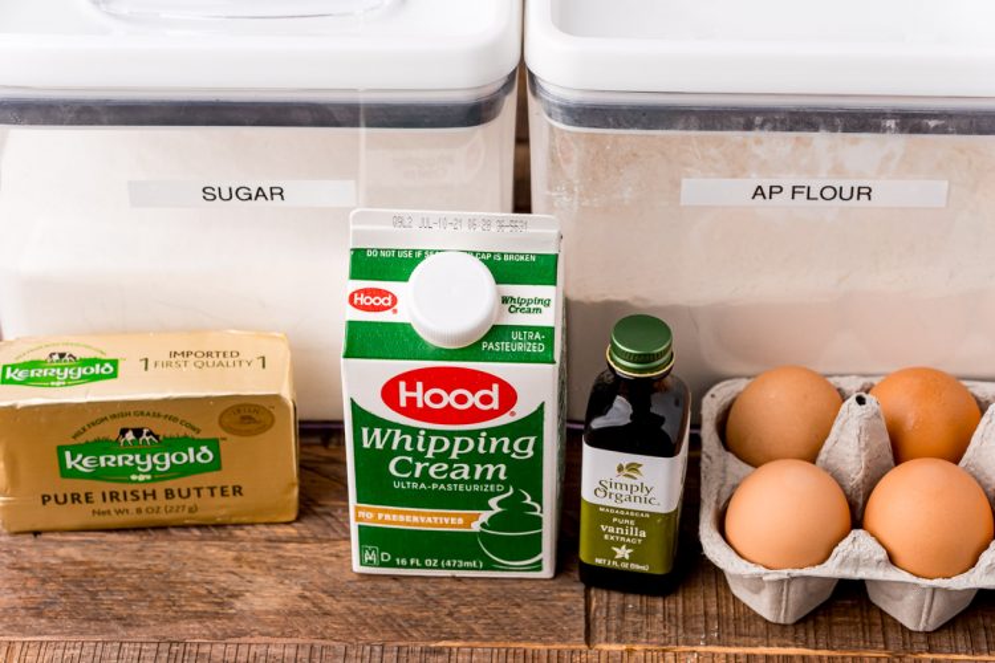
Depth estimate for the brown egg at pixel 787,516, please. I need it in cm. That's 67.7 centimeters.
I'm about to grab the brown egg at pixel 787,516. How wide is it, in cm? 4.4 centimeters
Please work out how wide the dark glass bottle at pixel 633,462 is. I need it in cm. About 3.6 centimeters, judging by the image.
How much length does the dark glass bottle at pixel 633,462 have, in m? Looks like 0.097 meters.
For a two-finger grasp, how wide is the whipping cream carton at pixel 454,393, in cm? Around 7.7 centimeters across.
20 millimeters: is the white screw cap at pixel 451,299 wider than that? yes
